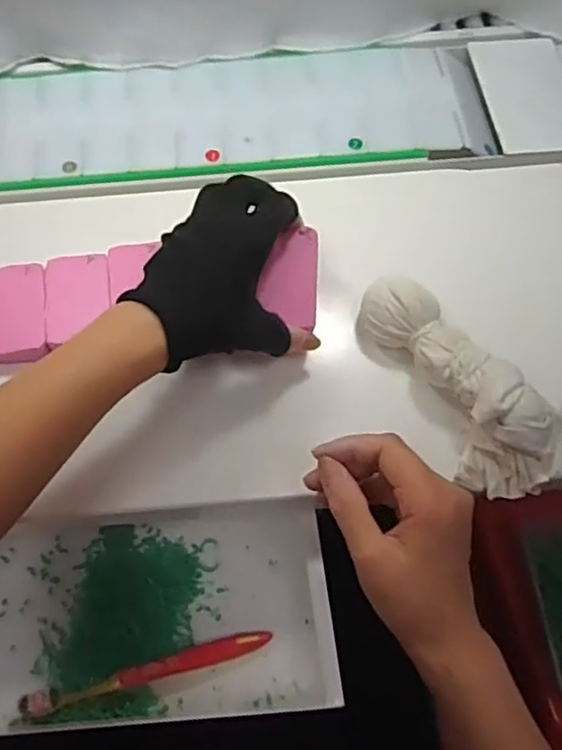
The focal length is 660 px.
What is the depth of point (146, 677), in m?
0.470
